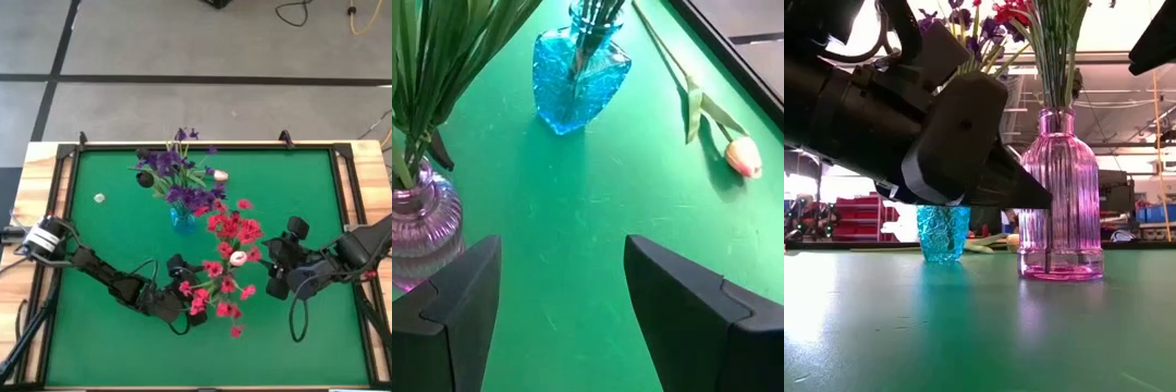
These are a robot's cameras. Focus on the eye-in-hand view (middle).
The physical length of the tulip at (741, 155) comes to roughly 4.5 centimetres.
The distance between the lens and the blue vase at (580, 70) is 30.4 centimetres.
